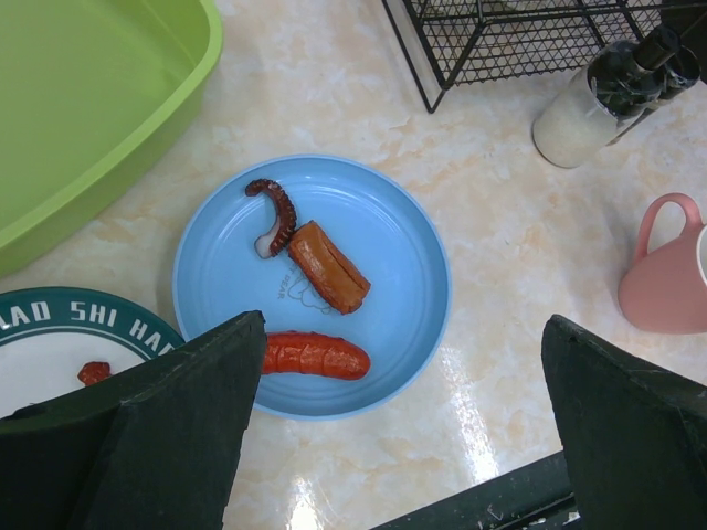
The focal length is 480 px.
Question: depth of the surface at [678, 77]
[a] 26.6 cm [b] 13.5 cm [c] 19.0 cm [d] 37.3 cm
Answer: [d]

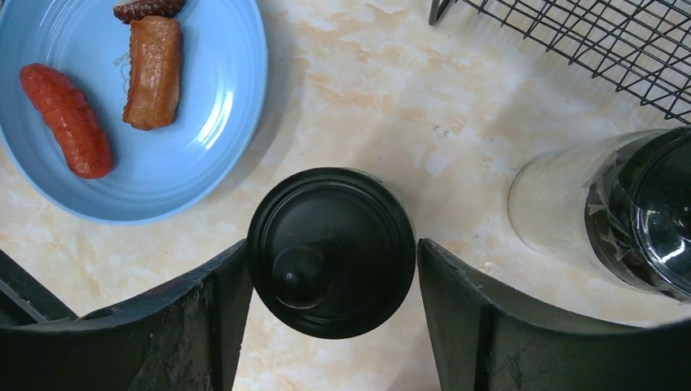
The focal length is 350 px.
Question: depth of the surface at [514, 202]
[a] 20.8 cm [b] 31.4 cm
Answer: [a]

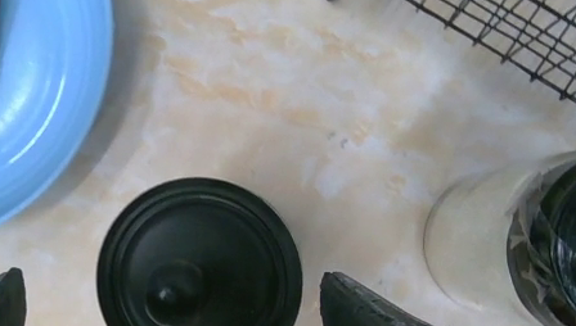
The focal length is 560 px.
Question: depth of the surface at [167, 238]
[a] 31.4 cm [b] 7.8 cm [c] 15.6 cm [d] 63.3 cm
Answer: [c]

